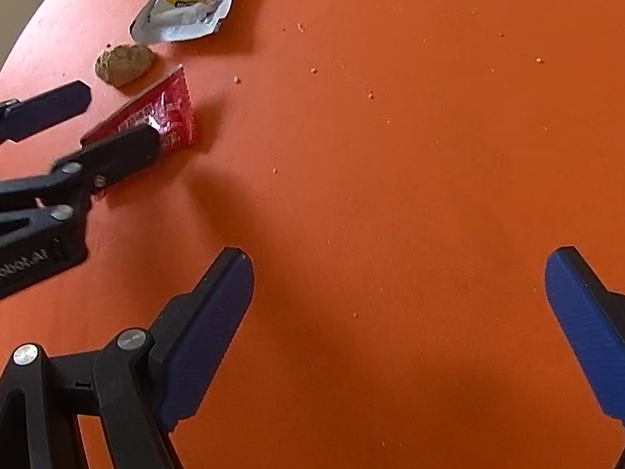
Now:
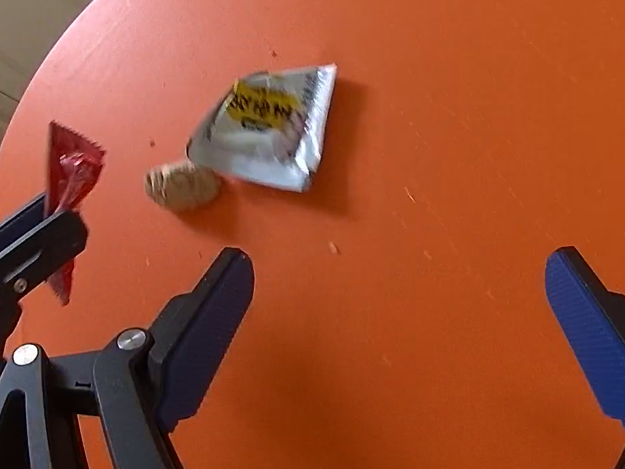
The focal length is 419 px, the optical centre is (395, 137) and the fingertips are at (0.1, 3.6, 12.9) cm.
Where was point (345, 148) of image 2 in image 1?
[249, 1]
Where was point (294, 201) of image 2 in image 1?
[207, 53]
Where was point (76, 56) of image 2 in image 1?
[53, 14]
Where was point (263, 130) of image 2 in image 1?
[190, 5]
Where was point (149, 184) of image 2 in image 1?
[98, 64]
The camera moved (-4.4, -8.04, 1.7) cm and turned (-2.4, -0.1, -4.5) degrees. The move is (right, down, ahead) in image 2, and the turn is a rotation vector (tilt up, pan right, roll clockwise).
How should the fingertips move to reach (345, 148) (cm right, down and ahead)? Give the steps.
Same point in image 1: (249, 1)
Lens distortion: too large to triangulate
Depth by eye ≈ 16.3 cm
Right of the camera = (x - centre x) × depth / focal length = (345 - 395) × 16.3 / 419 = -1.9 cm
Down from the camera = (y - centre y) × depth / focal length = (148 - 137) × 16.3 / 419 = 0.4 cm
Offset = (right, down, depth) - fingertips = (-1.9, 0.4, 16.3) - (0.1, 3.6, 12.9) = (-2.0, -3.2, 3.4) cm
Between the fingers? no
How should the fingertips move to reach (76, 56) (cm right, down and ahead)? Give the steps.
Same point in image 1: (53, 14)
Lens distortion: too large to triangulate
Depth by eye ≈ 22.0 cm
Right of the camera ≈ -21.7 cm
Down from the camera ≈ -5.5 cm
Offset = (right, down, depth) - fingertips = (-21.7, -5.5, 22.0) - (0.1, 3.6, 12.9) = (-21.8, -9.1, 9.1) cm
Between the fingers? no
